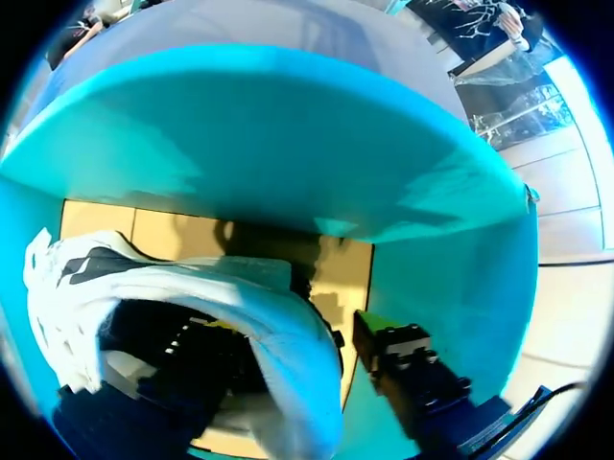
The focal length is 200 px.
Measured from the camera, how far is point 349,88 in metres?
0.026

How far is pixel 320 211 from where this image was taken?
3.71 inches

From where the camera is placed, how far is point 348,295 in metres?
0.161

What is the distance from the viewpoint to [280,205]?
0.311 feet

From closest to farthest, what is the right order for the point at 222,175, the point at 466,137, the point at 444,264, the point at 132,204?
the point at 466,137, the point at 222,175, the point at 444,264, the point at 132,204

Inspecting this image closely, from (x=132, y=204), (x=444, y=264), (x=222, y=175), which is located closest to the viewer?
(x=222, y=175)

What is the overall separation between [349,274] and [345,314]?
0.035 metres

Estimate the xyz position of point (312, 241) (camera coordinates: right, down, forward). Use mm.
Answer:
(5, 6, 159)

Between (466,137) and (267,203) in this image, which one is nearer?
(466,137)

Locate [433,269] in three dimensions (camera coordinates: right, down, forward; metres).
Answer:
(0.072, 0.020, 0.097)

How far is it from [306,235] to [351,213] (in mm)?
72

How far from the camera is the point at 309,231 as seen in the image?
0.498 ft

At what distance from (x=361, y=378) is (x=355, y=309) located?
0.068 meters

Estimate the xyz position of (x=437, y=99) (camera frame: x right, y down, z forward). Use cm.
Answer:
(22.1, -22.6, 22.7)

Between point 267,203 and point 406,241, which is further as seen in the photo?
point 406,241

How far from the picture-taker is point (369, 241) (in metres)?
0.160

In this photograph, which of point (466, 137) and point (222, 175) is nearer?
point (466, 137)

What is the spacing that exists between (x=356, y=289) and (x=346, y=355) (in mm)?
62

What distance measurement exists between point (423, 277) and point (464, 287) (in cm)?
3.2

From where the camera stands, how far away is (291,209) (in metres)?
0.098

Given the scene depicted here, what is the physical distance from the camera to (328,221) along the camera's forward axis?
11.3 cm

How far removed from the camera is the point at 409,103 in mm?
27

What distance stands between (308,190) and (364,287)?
0.122 meters
